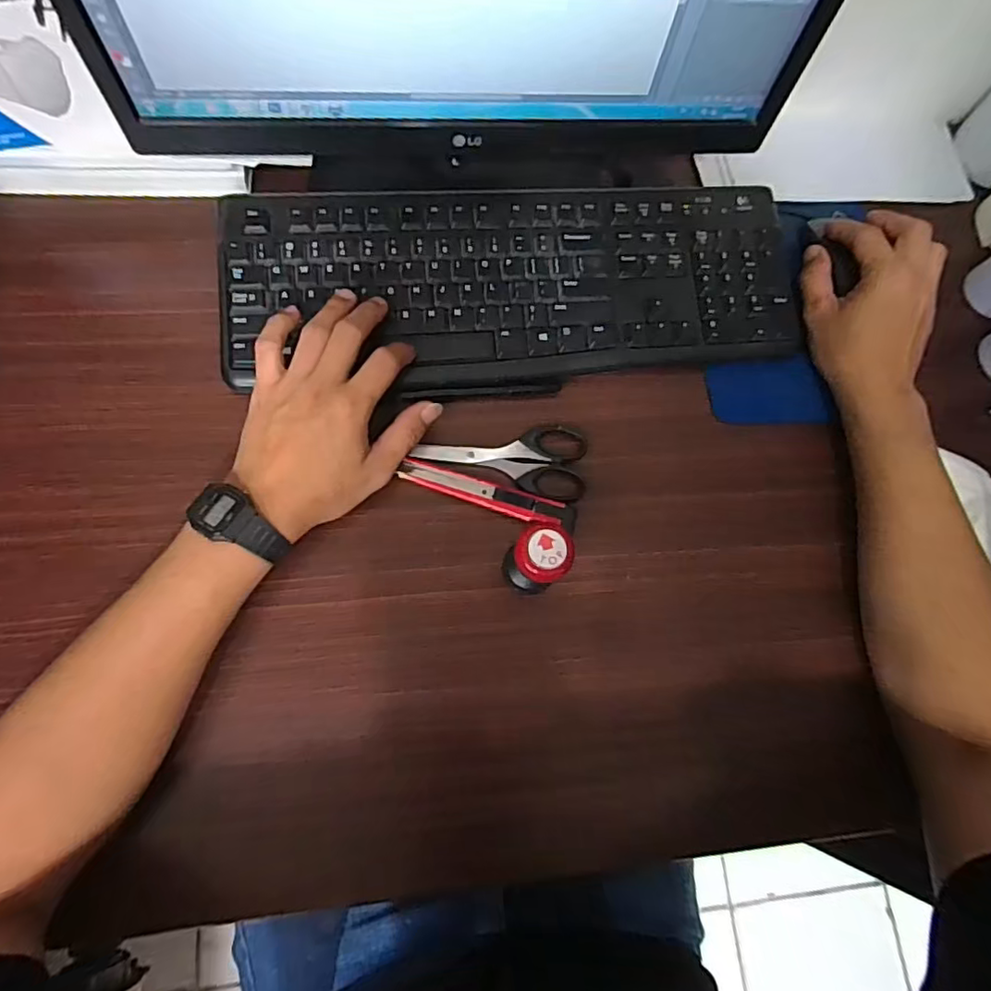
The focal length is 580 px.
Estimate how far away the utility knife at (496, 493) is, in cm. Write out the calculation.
Edge pixels: (400, 467), (573, 523)
Physical size across the view ≈ 12.9 cm
Size in the image = √((573 - 400)² + (523 - 467)²) = 182 px
Distance = focal length · physical size / size in the image = 580 · 12.9 / 182 = 41.1 cm
